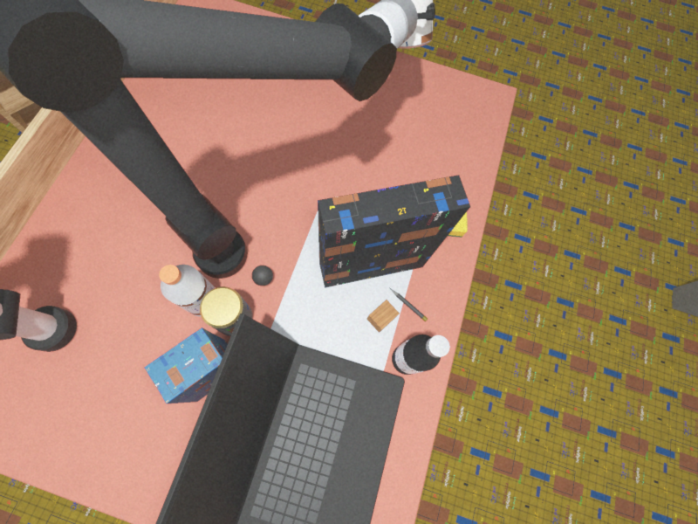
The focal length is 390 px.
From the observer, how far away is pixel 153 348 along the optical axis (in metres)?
0.750

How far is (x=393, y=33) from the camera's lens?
21.32 inches

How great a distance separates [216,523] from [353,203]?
535 mm

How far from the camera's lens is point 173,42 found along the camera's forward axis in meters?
0.341

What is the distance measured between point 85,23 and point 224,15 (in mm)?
133

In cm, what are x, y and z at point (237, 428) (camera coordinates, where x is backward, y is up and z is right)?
(-61.4, -26.3, -17.6)

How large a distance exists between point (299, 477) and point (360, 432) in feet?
0.428

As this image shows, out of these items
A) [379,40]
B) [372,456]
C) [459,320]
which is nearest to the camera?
[379,40]

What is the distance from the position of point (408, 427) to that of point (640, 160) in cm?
187.9

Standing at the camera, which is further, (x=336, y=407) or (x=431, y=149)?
(x=431, y=149)

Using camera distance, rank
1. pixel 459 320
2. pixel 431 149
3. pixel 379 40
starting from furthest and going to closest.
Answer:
pixel 431 149 → pixel 459 320 → pixel 379 40

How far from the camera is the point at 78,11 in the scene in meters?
0.275

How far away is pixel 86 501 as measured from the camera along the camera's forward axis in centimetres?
66.4

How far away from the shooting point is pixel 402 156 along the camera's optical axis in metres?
0.927

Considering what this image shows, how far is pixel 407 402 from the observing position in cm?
74.9

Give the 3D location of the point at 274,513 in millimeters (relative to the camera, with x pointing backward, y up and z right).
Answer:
(-664, -431, -128)

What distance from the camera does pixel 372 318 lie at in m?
0.752

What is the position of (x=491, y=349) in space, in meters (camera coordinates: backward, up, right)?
(-1.516, -0.343, 0.558)

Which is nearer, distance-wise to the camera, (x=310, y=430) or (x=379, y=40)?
(x=379, y=40)

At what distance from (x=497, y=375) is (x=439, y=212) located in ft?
3.751

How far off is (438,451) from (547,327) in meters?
0.653

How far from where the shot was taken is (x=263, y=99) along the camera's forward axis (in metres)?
0.954
